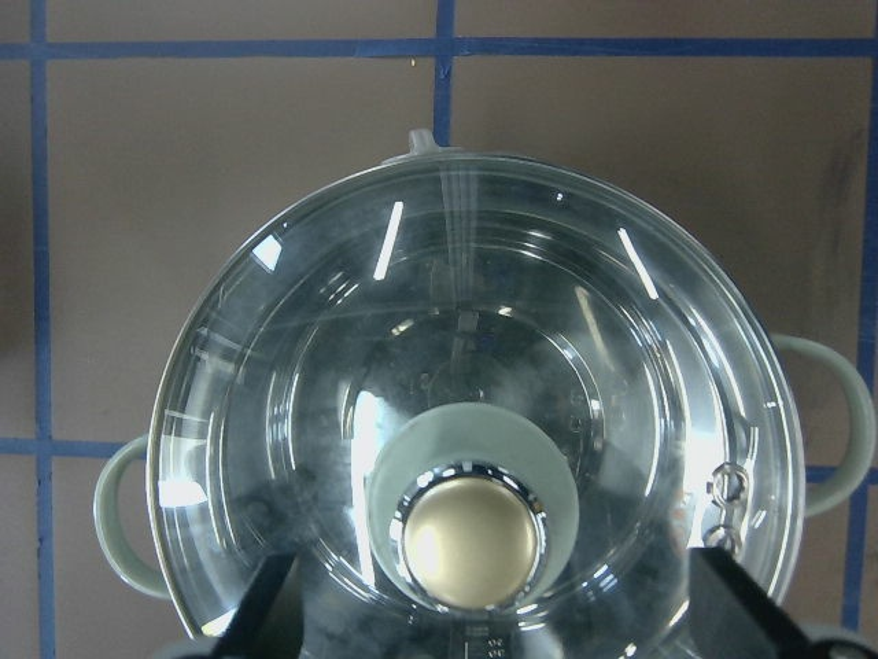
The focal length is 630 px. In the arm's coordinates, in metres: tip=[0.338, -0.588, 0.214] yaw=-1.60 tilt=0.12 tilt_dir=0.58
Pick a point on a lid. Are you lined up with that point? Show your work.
Lid: pixel (461, 467)
Spot straight below the gripper: (490, 556)
Gap right in the image ≈ -0.008 m
Gap up in the image ≈ 0.023 m
Image right, in the arm's axes = (cos(yaw), sin(yaw)) = (cos(-1.60), sin(-1.60)) = (-0.029, -1.000)
Image up, in the arm's axes = (-sin(yaw), cos(yaw)) = (1.000, -0.029)
Move = gap right × image right + gap up × image up = -0.008 × (-0.029, -1.000) + 0.023 × (1.000, -0.029) = (0.023, 0.007) m
Goal = tip + move = (0.338, -0.588) + (0.023, 0.007) = (0.361, -0.581) m
Length of the move = √(0.023² + 0.007²) = 0.024 m
Lined up (within 0.02 m)? 0.024 ≥ 0.02, so no
